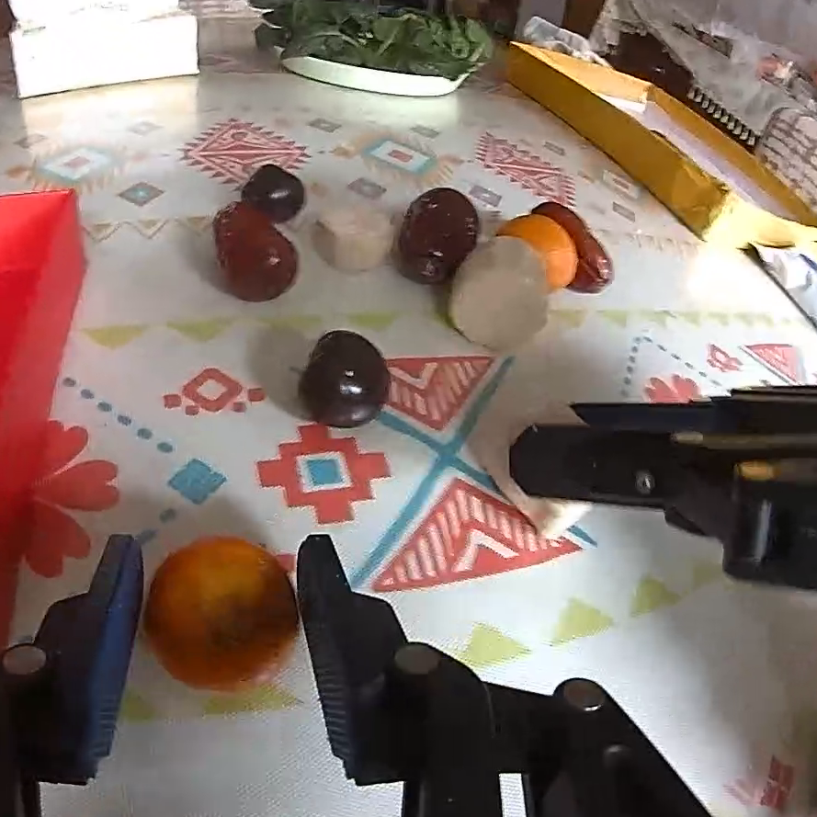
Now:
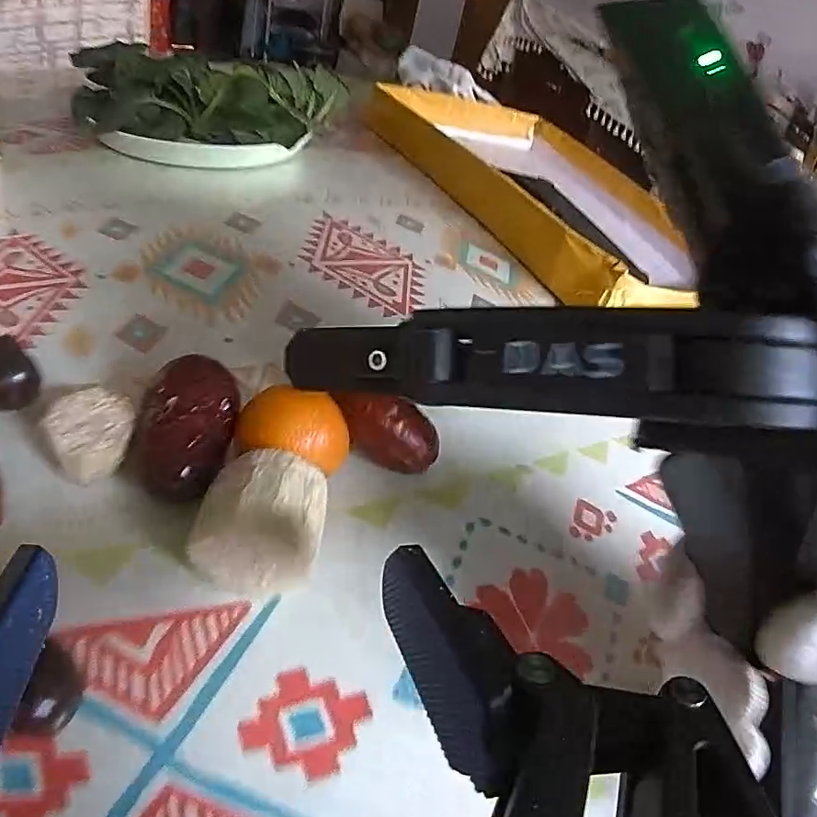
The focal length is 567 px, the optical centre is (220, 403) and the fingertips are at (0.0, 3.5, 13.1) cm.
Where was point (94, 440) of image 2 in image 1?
[366, 233]
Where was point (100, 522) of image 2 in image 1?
[368, 296]
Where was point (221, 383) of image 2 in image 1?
[459, 202]
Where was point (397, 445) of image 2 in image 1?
[591, 265]
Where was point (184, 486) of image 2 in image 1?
[436, 274]
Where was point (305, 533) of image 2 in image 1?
[541, 308]
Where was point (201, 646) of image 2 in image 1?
[464, 381]
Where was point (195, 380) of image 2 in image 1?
[440, 197]
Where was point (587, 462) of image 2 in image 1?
[714, 322]
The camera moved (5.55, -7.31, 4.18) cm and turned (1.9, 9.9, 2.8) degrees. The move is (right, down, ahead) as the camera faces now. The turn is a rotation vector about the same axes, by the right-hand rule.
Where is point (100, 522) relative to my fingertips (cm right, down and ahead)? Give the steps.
Same point in image 1: (368, 296)
Lens distortion: small
With the camera's turn undone = (368, 296) rotated by (-1.9, -9.9, -2.8) degrees = (262, 314)
Parallax in y = 314 − 522 = -208 px
Pixels from centre = 314 − 403 = -89 px
Depth = (focal length × move down − pixels from centre × move ahead) ÷ parallax = (567 × (-7.31) − (-89) × 4.18) ÷ (-208) = (-4144.77 − (-372.02)) ÷ (-208) = -3772.75 ÷ (-208) = 18.1 cm
Right of the camera ≈ -4.0 cm
Down from the camera ≈ 3.9 cm
From the fingertips = (right, down, depth) − fingertips = (-4.0, 3.9, 18.1) − (0.0, 3.5, 13.1) = (-4.0, 0.4, 5.0) cm
Between the fingers? no
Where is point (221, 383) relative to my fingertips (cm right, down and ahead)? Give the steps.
Same point in image 1: (459, 202)
Lens distortion: too large to triangulate
Estimated depth ≈ 18.2 cm
Right of the camera = (x − centre x) × depth ÷ focal length = (221 − 220) × 18.2 ÷ 567 = 0.0 cm
Down from the camera = (y − centre y) × depth ÷ focal length = (383 − 403) × 18.2 ÷ 567 = -0.6 cm
From the fingertips = (right, down, depth) − fingertips = (0.0, -0.6, 18.2) − (0.0, 3.5, 13.1) = (0.0, -4.1, 5.1) cm
Between the fingers? no
